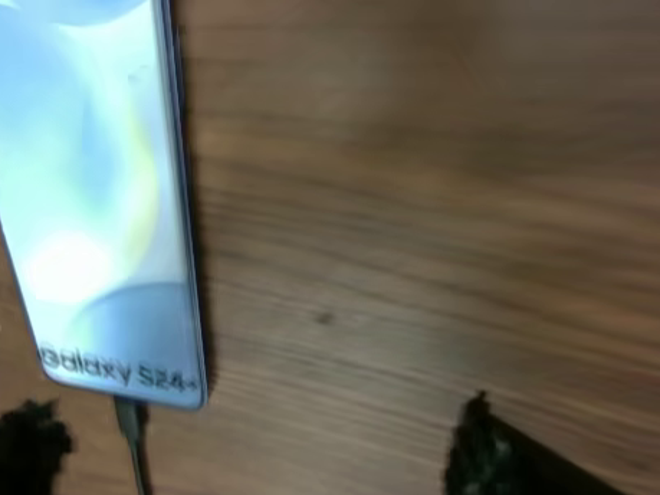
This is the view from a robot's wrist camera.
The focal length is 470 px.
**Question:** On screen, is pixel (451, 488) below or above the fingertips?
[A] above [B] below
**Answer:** B

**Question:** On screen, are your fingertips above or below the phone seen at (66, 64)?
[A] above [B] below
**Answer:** B

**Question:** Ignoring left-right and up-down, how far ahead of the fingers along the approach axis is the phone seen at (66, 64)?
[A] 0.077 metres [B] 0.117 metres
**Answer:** A

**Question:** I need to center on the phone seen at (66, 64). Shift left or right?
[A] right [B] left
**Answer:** B

